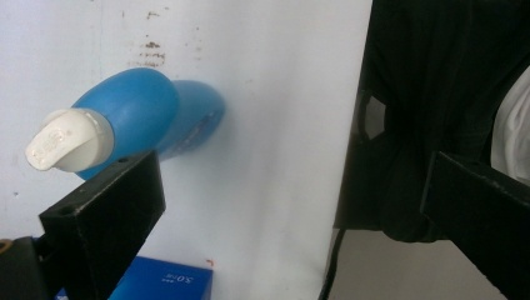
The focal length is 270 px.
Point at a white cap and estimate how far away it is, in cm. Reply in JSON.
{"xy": [70, 146], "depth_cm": 13.4}
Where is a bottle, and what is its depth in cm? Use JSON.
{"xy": [143, 113], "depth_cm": 16.1}
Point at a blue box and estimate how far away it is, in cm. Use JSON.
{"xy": [155, 279], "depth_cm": 31.6}
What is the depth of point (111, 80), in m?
0.16
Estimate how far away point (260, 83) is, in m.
0.31
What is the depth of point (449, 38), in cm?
36.5
